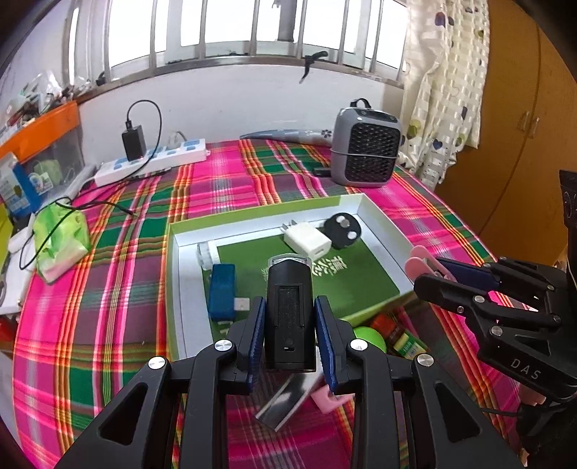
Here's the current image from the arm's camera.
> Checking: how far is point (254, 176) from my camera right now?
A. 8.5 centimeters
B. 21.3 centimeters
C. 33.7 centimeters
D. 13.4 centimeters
C. 33.7 centimeters
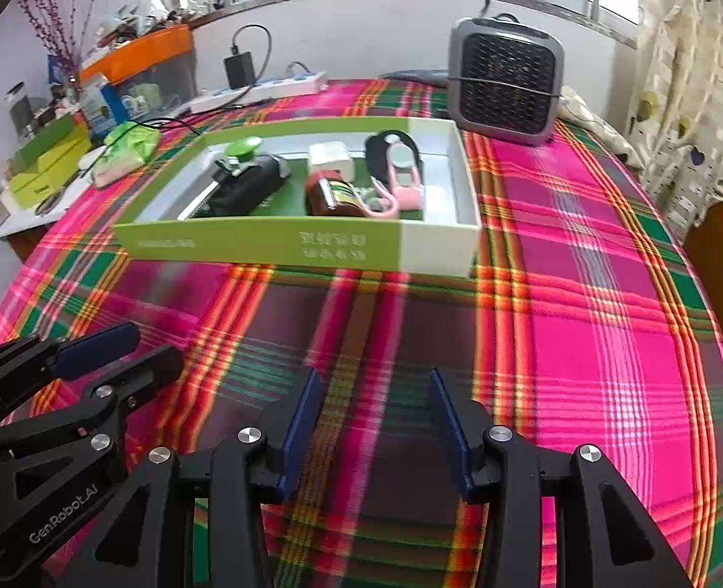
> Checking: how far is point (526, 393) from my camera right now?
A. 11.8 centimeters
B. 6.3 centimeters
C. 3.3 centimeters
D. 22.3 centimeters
A. 11.8 centimeters
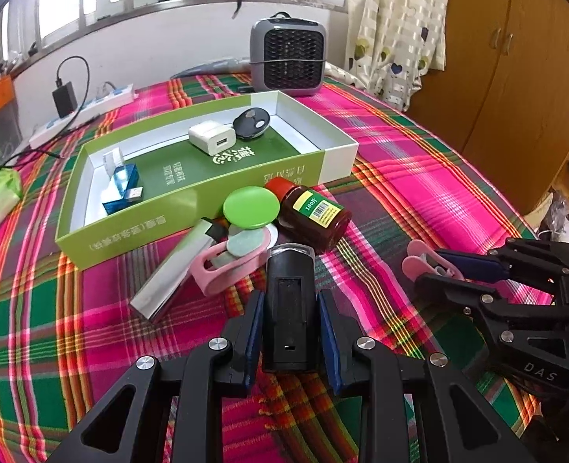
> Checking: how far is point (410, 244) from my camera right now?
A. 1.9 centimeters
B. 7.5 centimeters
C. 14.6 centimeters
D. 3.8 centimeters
C. 14.6 centimeters
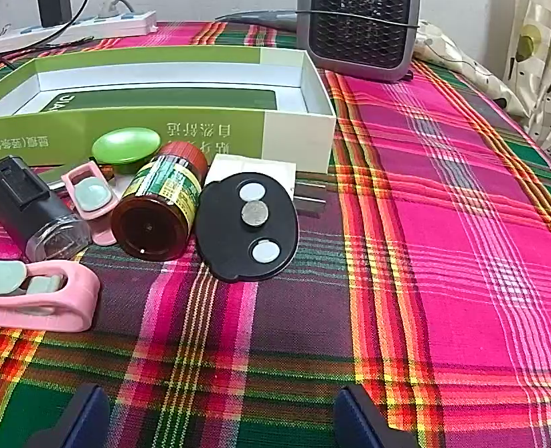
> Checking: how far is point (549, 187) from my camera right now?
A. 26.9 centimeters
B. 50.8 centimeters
A. 26.9 centimeters
